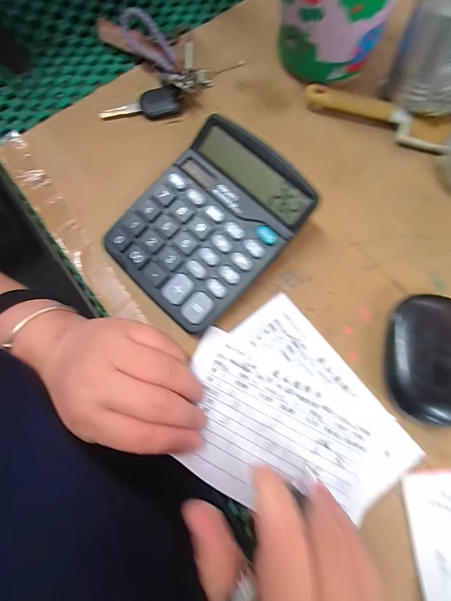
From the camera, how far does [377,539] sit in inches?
8.26

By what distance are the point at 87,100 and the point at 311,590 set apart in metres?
0.405

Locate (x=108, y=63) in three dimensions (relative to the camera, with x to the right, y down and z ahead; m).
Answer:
(-0.124, -0.253, 0.330)

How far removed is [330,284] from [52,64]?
0.365 meters

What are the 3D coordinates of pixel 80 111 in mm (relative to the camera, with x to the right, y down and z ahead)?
(-142, -186, 308)

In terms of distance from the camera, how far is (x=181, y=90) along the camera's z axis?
0.288 metres

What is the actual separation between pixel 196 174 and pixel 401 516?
28.9 centimetres

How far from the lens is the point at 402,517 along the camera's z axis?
0.214 m

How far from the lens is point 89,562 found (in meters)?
0.205

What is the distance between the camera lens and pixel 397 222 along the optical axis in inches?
10.43

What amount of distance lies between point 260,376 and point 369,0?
0.294 m

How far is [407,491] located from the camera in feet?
0.713

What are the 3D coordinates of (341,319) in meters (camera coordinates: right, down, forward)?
(0.093, 0.015, 0.250)

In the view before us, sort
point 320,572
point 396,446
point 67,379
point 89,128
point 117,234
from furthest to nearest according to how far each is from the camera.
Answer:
1. point 89,128
2. point 117,234
3. point 396,446
4. point 67,379
5. point 320,572

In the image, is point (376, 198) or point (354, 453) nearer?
point (354, 453)

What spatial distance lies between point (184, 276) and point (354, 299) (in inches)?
5.40

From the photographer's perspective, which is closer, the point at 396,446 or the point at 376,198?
the point at 396,446

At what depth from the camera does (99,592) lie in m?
0.199

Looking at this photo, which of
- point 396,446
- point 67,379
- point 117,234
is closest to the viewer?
point 67,379

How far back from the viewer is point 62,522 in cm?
21.0

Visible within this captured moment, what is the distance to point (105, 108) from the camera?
12.08 inches

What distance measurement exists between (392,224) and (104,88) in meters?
0.306
